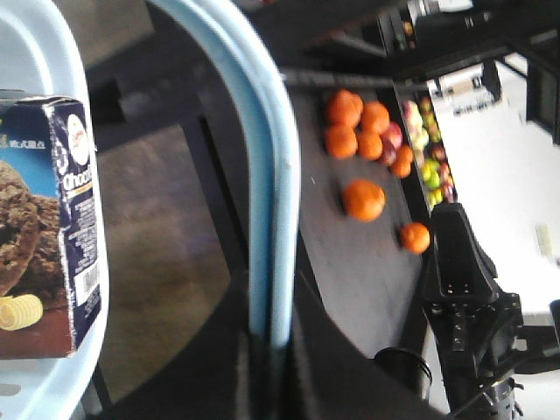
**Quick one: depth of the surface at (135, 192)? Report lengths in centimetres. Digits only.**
84.9

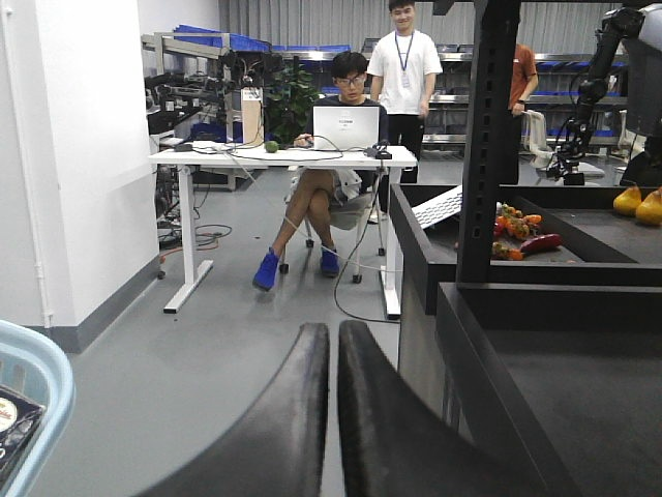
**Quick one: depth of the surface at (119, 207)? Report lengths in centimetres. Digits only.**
242.7

